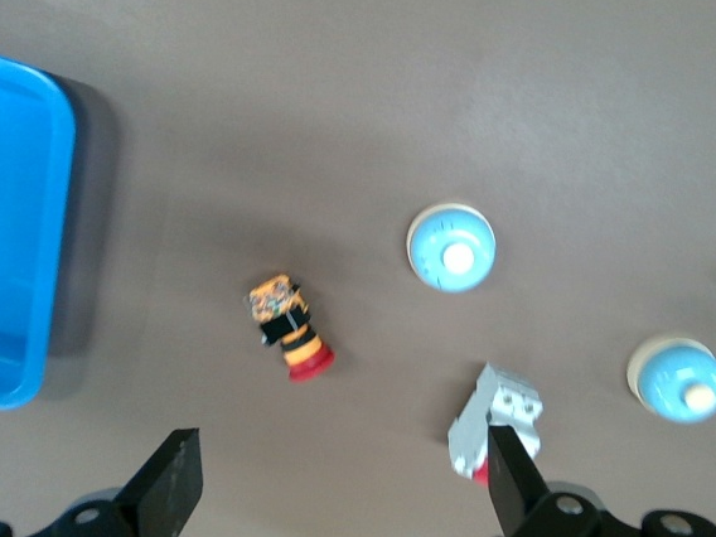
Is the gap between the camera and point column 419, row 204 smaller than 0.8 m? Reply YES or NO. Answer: YES
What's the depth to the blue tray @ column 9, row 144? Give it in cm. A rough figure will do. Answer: Depth: 36 cm.
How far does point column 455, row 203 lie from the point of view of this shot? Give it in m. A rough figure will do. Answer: Estimated at 0.35 m.
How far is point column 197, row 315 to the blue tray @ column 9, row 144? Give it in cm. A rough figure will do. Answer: It comes to 18 cm.
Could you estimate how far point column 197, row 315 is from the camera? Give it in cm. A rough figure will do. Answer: 39 cm or so.
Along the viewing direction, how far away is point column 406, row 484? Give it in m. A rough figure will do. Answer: Maybe 0.42 m.
